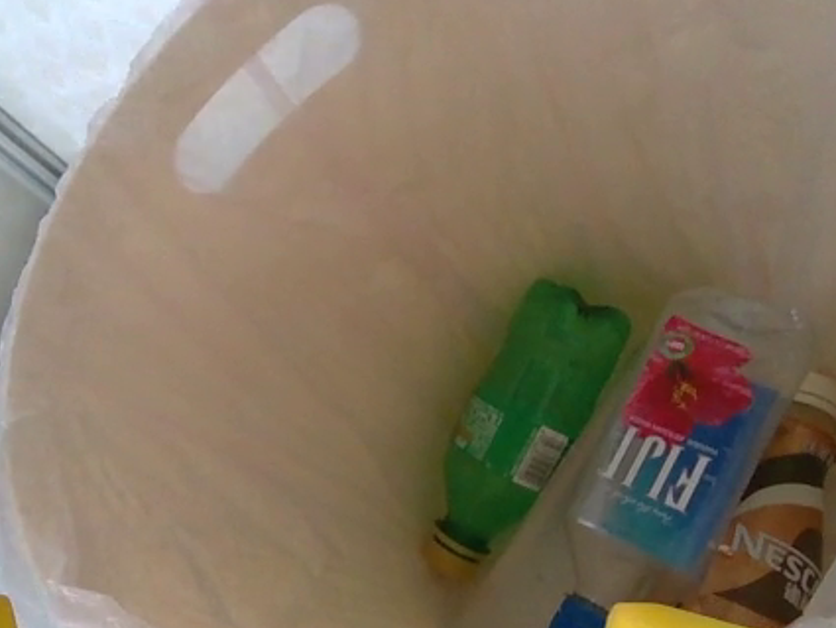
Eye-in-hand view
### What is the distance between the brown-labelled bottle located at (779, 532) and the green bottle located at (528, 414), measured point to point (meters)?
0.115 meters.

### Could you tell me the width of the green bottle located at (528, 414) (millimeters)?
52 millimeters.

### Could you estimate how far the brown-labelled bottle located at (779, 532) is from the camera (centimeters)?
31.5 centimeters.

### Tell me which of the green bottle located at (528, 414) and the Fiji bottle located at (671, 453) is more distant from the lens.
The green bottle.

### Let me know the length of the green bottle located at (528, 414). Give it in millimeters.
159 millimeters.

